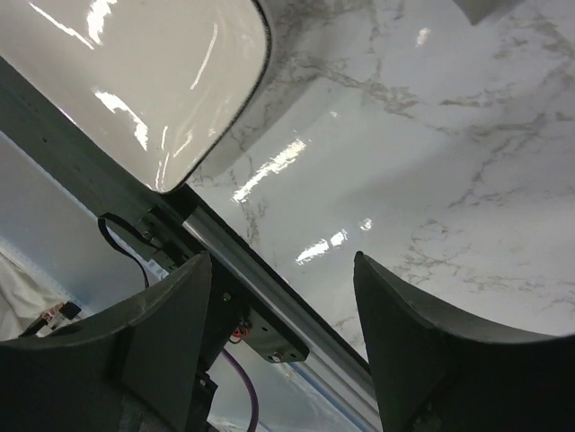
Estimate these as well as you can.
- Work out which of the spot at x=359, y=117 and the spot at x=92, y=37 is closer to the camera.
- the spot at x=359, y=117
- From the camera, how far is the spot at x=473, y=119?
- 0.141m
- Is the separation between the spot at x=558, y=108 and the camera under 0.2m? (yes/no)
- yes
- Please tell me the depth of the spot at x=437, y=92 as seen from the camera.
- 0.141m
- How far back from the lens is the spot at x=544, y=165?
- 0.139m
